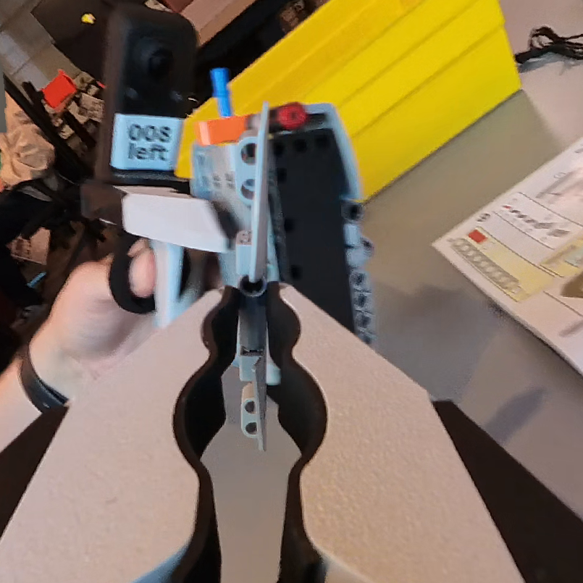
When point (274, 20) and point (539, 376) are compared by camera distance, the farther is point (274, 20).
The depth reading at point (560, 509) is 0.08 m.
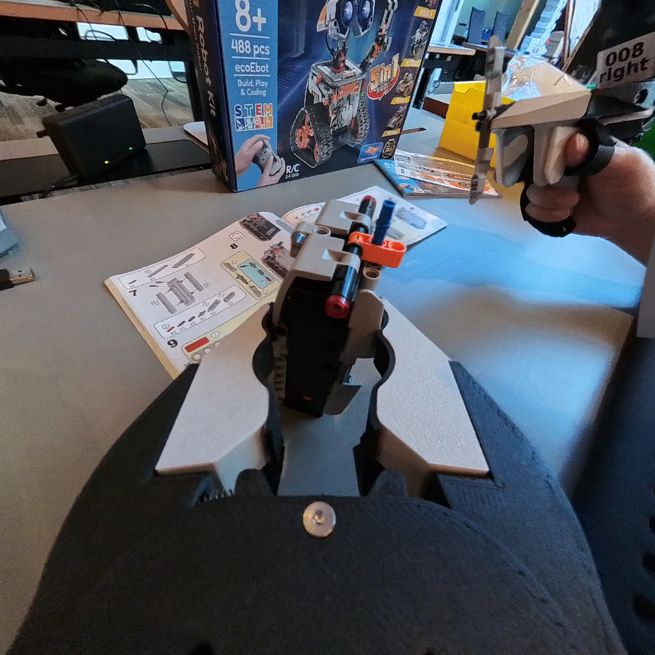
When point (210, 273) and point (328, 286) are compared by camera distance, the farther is point (210, 273).
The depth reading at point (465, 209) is 0.41 m.
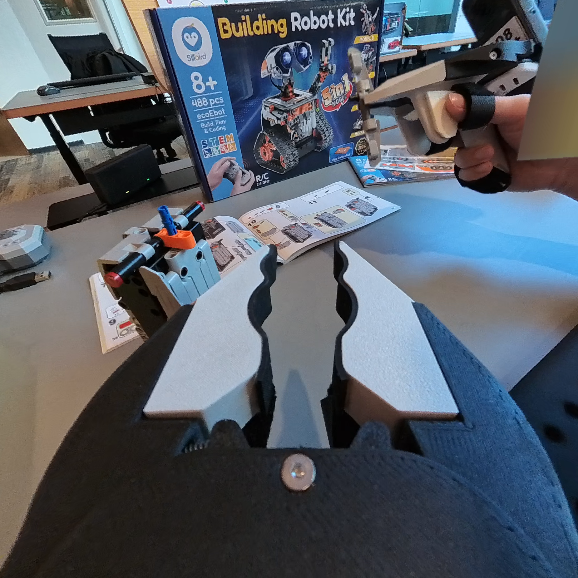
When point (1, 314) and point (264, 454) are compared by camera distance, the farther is point (1, 314).
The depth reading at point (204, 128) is 0.38 m.
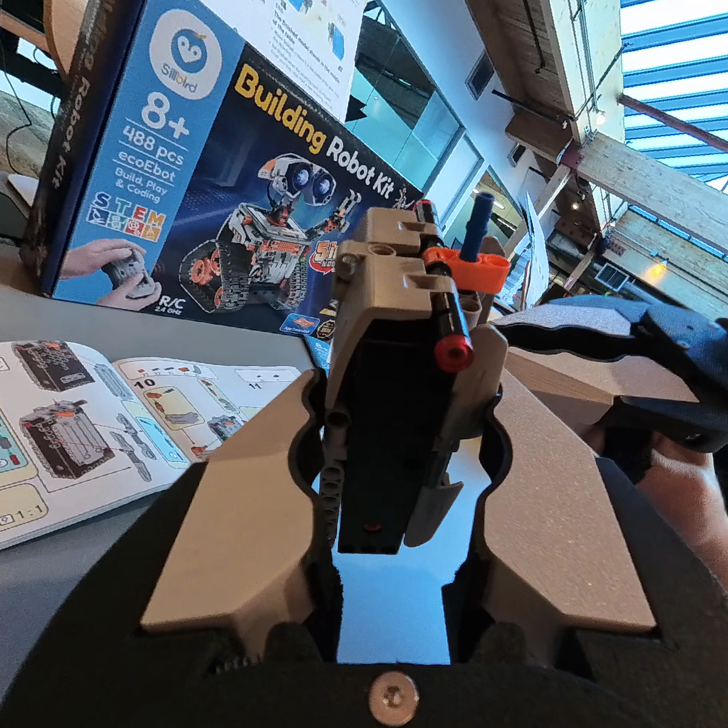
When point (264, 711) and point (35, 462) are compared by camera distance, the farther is point (35, 462).
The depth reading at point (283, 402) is 0.11 m.
